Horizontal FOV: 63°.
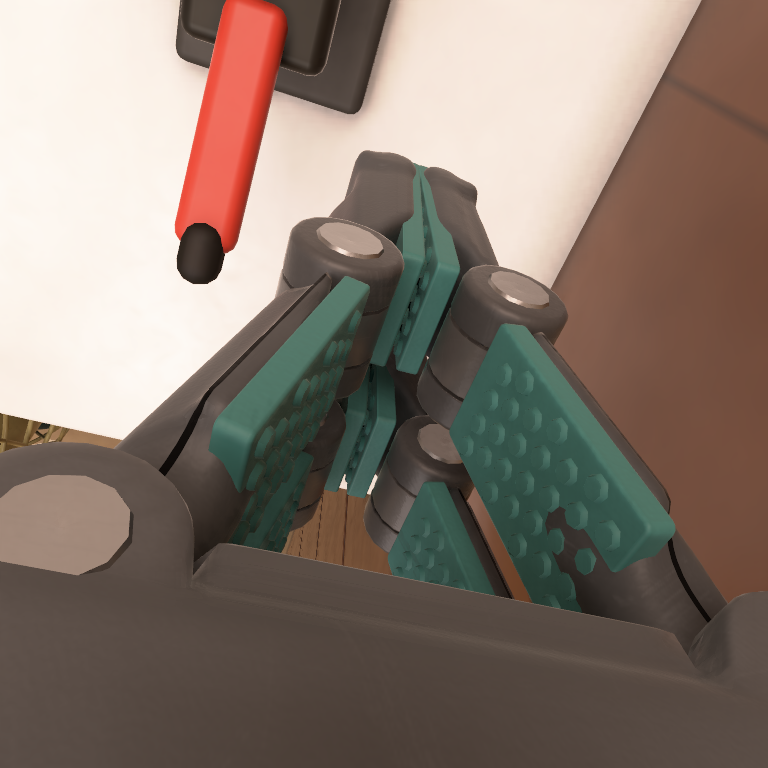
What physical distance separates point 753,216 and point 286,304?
288 mm

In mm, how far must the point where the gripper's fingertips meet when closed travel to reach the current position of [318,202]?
351

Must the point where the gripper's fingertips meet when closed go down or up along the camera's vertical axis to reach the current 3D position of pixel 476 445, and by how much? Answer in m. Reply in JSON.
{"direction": "down", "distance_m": 0.024}

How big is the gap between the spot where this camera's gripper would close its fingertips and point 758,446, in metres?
0.200

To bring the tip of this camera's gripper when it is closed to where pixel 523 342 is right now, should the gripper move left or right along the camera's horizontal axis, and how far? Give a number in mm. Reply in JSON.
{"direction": "right", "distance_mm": 18}

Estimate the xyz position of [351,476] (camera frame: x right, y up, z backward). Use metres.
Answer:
(-0.006, -0.017, -0.118)

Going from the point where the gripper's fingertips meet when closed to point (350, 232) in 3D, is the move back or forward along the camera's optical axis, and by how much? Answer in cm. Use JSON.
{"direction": "back", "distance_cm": 4.3}

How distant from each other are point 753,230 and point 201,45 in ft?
1.066

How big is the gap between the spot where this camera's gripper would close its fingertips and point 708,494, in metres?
0.212

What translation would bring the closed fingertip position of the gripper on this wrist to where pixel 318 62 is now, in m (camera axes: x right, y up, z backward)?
(-0.031, 0.137, -0.170)

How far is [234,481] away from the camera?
5.4 centimetres

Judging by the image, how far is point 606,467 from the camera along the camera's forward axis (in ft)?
0.206

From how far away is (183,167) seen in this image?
44.1cm

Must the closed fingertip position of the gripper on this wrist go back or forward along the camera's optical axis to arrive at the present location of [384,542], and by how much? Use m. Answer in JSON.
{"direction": "back", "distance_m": 0.018}

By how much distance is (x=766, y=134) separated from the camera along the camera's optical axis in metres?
0.294

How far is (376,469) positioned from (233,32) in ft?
0.811

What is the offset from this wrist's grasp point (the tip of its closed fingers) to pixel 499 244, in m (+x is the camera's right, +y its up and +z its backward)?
(0.088, 0.089, -0.347)

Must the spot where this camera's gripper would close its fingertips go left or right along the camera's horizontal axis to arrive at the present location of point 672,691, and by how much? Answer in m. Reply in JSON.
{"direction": "right", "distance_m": 0.019}

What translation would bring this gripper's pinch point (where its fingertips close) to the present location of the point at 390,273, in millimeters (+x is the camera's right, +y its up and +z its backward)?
(1, -2, 47)

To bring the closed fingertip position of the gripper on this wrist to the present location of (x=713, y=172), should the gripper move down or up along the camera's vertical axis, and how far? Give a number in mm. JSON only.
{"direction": "up", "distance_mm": 94}
